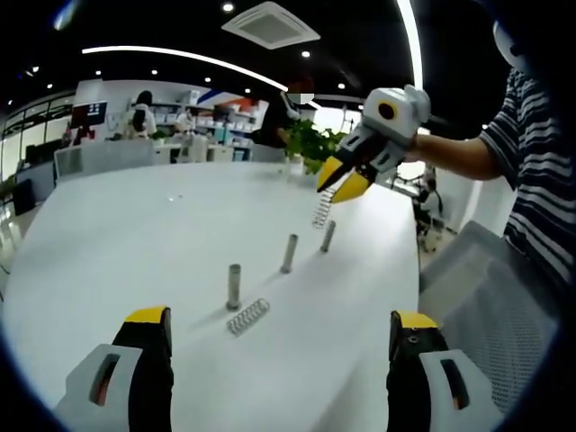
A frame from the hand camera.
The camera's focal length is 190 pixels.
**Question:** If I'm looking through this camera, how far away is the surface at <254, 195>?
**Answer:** 599 mm

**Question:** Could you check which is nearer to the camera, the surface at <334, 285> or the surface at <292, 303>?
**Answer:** the surface at <292, 303>

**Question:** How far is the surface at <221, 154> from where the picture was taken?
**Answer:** 3004 mm

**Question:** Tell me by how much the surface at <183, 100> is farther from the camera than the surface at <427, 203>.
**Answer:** 962 mm

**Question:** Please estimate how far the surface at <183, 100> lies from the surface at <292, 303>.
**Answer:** 5334 mm

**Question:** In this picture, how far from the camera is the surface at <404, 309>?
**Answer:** 223 mm

